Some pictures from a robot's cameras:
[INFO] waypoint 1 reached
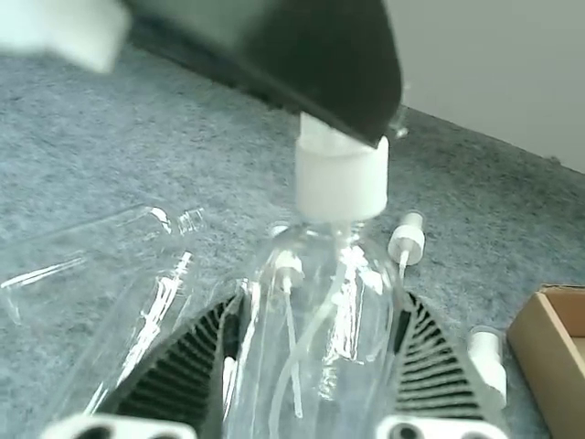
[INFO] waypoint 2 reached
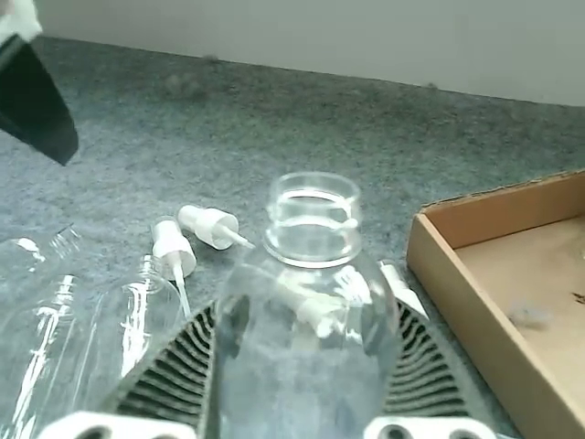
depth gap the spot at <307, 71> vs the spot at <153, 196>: 0.14m
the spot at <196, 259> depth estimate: 0.26m
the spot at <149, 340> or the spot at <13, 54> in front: The spot at <13, 54>
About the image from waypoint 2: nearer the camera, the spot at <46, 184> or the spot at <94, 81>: The spot at <46, 184>
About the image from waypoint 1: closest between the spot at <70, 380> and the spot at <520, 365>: The spot at <70, 380>
